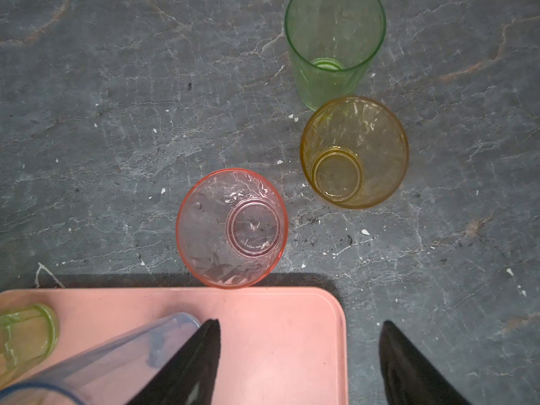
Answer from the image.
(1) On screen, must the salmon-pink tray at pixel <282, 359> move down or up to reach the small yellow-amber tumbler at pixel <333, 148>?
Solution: up
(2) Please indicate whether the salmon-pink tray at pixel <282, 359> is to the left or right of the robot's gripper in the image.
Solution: left
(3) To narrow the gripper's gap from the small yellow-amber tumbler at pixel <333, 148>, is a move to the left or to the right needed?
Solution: right
